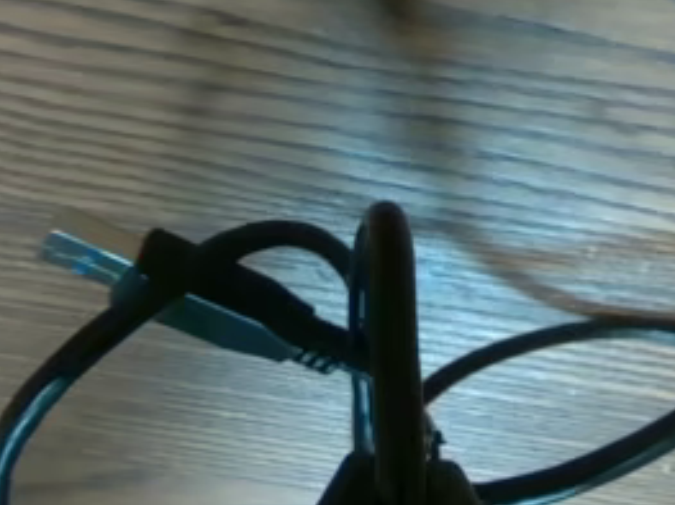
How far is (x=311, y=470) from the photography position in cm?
24.5

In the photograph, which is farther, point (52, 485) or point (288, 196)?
point (52, 485)

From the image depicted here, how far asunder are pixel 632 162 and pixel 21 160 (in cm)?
13.6

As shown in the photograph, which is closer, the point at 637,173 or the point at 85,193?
the point at 637,173

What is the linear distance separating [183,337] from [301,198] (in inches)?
2.19

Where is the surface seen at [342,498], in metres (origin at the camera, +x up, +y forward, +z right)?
(-0.023, 0.081, 0.001)

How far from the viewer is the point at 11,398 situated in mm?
245

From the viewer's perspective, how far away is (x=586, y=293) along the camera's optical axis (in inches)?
7.55

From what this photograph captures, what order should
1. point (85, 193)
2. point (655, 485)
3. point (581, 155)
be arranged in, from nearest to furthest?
1. point (581, 155)
2. point (85, 193)
3. point (655, 485)

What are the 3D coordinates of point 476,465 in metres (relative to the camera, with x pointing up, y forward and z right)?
(-0.059, 0.233, 0.039)

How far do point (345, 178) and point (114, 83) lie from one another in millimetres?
53

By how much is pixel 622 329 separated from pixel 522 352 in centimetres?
2.5

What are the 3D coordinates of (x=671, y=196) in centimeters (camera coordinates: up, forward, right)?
(1.2, 17.3, 7.2)

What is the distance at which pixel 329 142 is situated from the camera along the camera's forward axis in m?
0.18

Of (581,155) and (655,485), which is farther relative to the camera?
(655,485)

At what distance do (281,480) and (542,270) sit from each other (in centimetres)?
10.7

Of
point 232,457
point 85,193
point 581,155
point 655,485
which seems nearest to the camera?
point 581,155

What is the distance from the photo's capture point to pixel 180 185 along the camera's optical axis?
193mm

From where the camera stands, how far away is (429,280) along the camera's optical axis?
0.20m

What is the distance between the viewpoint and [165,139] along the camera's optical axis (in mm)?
186

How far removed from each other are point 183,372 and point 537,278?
0.10 meters

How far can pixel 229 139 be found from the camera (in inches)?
7.22

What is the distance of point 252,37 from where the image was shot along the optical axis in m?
0.17
